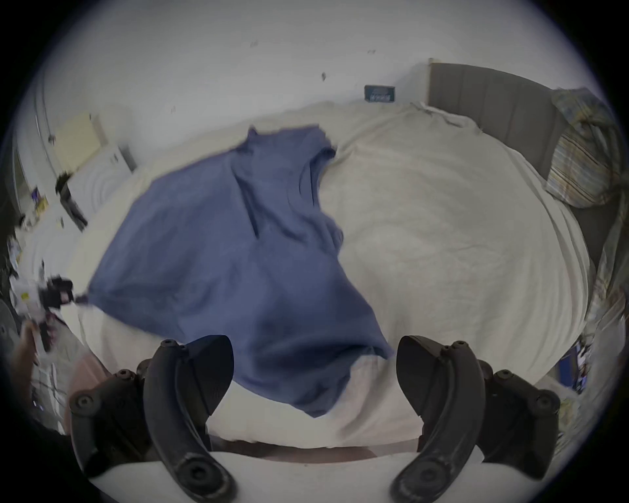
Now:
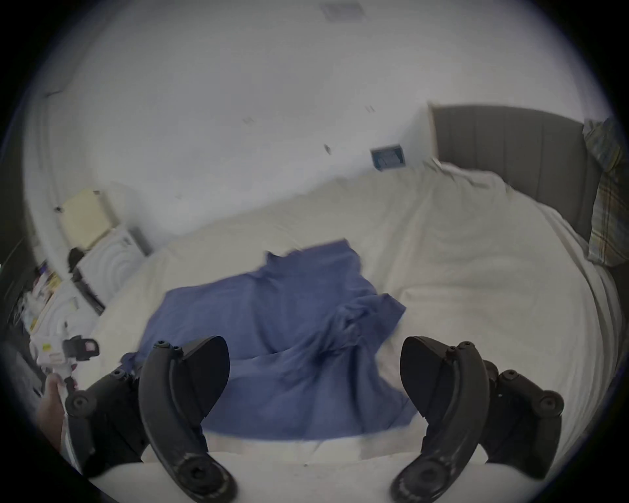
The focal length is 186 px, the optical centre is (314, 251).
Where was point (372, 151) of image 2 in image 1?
[366, 87]
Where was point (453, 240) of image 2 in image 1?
[408, 139]
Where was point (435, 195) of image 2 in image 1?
[407, 119]
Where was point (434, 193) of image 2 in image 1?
[407, 118]
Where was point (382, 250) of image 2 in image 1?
[344, 134]
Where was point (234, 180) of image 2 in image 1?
[230, 96]
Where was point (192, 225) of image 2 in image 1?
[184, 138]
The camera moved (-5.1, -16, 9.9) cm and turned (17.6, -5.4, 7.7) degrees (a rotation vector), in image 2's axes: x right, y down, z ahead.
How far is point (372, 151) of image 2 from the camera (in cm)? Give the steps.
Same point in image 1: (366, 87)
Lens distortion: too large to triangulate
Depth: about 85.5 cm
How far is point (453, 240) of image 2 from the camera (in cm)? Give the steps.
Same point in image 1: (408, 139)
Lens distortion: too large to triangulate
Depth: about 31.0 cm
